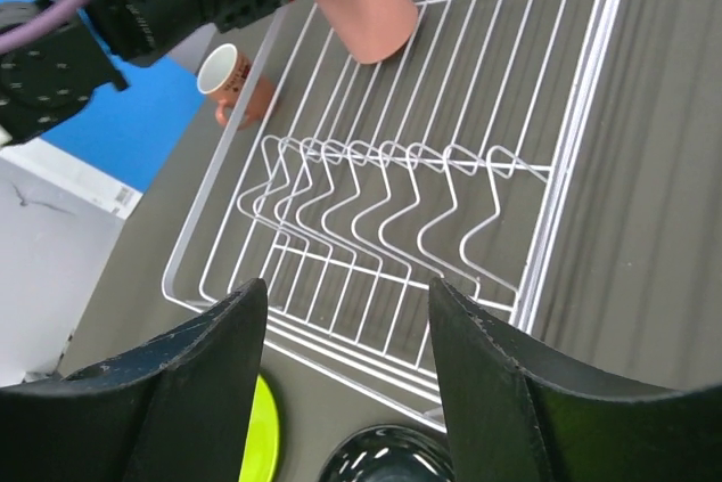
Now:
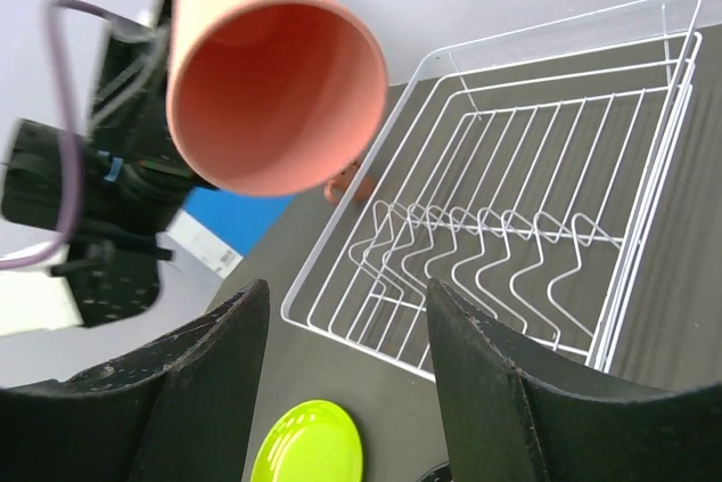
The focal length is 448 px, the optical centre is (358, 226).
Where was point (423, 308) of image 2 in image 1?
[332, 257]
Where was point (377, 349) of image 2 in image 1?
[286, 308]
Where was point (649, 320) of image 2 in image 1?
[577, 261]
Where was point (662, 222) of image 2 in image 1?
[592, 140]
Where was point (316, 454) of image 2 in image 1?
hidden
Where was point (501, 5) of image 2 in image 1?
out of view
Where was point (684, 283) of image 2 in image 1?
[615, 214]
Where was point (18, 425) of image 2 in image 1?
on the gripper
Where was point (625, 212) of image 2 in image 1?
[552, 129]
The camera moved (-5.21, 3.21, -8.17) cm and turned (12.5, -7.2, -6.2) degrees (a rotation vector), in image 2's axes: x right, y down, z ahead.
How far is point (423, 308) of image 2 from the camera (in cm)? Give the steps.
Same point in image 1: (332, 257)
Lens distortion: small
Corrected for the turn = (332, 257) rotated by (-12.5, 7.2, 6.2) degrees = (380, 358)
Shift in y = 358 - 308 = 50 px
Pixels from centre = 358 - 226 = 132 px
Depth = (focal length × move down - pixels from centre × move ahead) / shift = (448 × 3.21 - 132 × (-8.17)) / 50 = (1438.08 - (-1078.44)) / 50 = 2516.52 / 50 = 50.3 cm
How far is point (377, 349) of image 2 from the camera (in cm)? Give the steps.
Same point in image 1: (286, 308)
Lens distortion: small
Corrected for the turn = (286, 308) rotated by (-12.5, 7.2, 6.2) degrees = (326, 407)
Shift in y = 407 - 349 = 58 px
Pixels from centre = 407 - 226 = 181 px
Depth = (focal length × move down - pixels from centre × move ahead) / shift = (448 × 3.21 - 181 × (-8.17)) / 58 = (1438.08 - (-1478.77)) / 58 = 2916.85 / 58 = 50.3 cm
